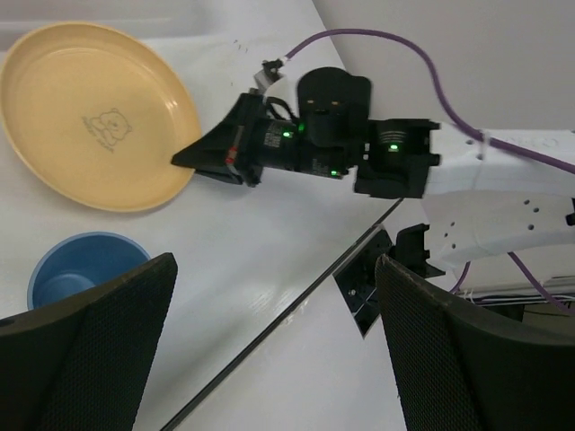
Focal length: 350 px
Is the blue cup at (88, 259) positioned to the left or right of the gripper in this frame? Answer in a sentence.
With respect to the fingers, the blue cup at (88, 259) is located on the left.
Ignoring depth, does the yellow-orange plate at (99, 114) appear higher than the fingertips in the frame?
Yes.
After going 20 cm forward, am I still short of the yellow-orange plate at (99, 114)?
yes
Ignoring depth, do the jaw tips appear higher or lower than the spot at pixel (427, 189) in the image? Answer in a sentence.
In the image, the jaw tips appear lower than the spot at pixel (427, 189).
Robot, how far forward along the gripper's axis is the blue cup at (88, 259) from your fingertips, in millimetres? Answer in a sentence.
Moving straight along its axis, the tool tip reaches the level of the blue cup at (88, 259) after 82 mm.
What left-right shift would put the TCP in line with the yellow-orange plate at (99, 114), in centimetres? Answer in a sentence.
The lateral move that lines the hand up with the yellow-orange plate at (99, 114) is 21 cm to the left.
